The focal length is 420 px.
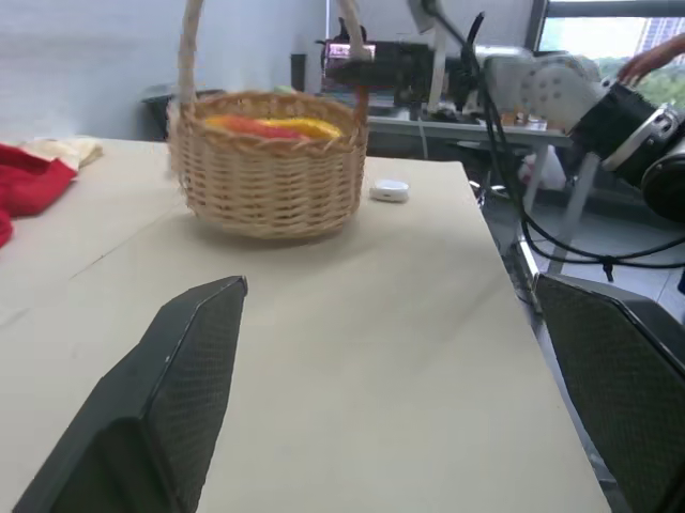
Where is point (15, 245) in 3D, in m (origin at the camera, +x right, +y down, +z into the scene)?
(-0.334, -0.013, 0.424)

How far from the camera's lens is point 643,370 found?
0.216 feet

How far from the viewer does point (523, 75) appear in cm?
38.0

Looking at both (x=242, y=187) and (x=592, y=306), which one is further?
(x=242, y=187)

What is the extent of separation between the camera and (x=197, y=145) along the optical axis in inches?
15.35

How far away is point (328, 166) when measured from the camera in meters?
0.398

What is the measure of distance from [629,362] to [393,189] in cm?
52.1

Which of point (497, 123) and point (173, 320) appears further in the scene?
point (497, 123)

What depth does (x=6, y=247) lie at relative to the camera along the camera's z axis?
1.373ft

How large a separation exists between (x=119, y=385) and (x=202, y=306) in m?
0.020

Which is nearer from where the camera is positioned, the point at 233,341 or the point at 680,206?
the point at 233,341

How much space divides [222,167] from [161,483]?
0.359 meters

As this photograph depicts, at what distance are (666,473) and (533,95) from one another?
389 mm

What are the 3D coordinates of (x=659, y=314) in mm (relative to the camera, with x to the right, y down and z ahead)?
(54, 10, 70)

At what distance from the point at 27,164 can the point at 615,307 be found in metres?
0.728

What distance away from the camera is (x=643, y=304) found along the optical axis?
73 millimetres

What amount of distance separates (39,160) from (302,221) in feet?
1.458

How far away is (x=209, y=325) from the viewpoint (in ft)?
0.255

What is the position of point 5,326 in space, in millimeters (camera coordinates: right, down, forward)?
(-249, 51, 307)

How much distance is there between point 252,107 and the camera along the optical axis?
51.7 centimetres

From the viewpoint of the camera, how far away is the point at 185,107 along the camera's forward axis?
39.7 cm
